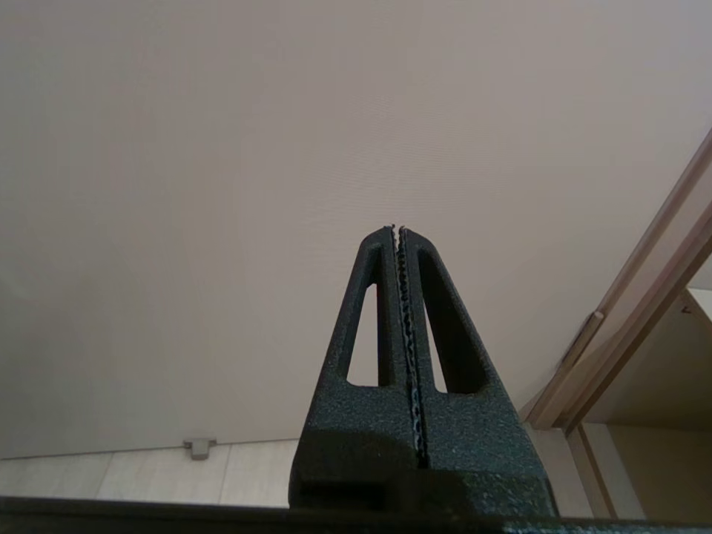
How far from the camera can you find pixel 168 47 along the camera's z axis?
1.284ft

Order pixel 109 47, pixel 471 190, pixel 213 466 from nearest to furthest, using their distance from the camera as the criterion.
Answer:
pixel 109 47 → pixel 471 190 → pixel 213 466

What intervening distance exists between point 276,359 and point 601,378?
531mm

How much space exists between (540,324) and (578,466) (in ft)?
1.108

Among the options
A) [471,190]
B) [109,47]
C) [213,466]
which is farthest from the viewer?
[213,466]

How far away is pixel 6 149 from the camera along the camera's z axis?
417 mm

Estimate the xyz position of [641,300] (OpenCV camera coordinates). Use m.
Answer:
(0.400, 0.047, 0.673)

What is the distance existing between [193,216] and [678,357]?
2.368ft

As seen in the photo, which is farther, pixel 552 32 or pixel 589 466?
pixel 589 466

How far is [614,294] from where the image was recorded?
683 mm

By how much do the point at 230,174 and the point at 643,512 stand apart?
2.622ft

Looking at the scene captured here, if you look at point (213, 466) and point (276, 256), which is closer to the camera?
point (276, 256)

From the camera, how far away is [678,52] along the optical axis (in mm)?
456

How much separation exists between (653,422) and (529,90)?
69.1 cm

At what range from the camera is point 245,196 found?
492mm

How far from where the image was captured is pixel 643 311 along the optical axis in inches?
26.91

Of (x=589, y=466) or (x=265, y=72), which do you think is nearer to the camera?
(x=265, y=72)

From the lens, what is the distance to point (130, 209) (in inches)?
18.87

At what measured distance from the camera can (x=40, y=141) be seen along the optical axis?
419mm

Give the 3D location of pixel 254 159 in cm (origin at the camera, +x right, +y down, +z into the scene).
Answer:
(-9.9, -10.5, 46.7)

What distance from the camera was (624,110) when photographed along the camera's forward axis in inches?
19.30

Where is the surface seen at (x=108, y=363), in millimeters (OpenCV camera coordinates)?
(-327, 127, 628)

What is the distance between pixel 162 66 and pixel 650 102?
1.534 ft
